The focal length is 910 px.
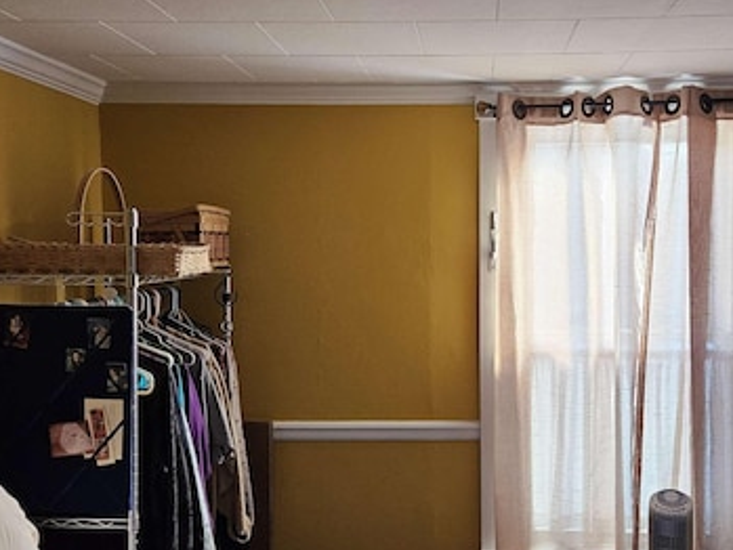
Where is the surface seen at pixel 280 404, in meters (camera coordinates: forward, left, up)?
(3.52, 0.33, -0.50)

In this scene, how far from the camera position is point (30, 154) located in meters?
3.04

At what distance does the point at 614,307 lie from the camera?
10.8 ft

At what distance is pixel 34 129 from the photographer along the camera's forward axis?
10.1 feet

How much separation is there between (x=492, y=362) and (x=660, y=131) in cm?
104

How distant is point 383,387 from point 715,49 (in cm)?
168

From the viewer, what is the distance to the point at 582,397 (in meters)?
3.31

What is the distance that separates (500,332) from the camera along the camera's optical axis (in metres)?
3.34

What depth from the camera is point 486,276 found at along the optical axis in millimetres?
3409

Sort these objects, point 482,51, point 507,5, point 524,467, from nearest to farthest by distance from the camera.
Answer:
point 507,5
point 482,51
point 524,467

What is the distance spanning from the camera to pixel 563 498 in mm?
3334

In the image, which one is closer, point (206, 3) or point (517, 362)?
point (206, 3)

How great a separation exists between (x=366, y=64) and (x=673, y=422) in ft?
5.54

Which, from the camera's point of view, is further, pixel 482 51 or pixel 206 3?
pixel 482 51

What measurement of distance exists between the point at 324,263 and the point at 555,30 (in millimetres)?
1347

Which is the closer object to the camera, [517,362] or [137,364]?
[137,364]

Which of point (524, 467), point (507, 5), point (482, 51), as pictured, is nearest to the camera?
point (507, 5)

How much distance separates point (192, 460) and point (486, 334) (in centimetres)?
122

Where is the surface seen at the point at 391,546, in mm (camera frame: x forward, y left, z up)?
(3495, -100, -1055)

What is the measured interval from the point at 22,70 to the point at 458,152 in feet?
5.00

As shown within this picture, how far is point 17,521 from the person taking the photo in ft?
6.34

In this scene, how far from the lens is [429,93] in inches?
134

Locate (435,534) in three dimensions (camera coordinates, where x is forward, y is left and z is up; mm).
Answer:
(3481, -270, -1005)
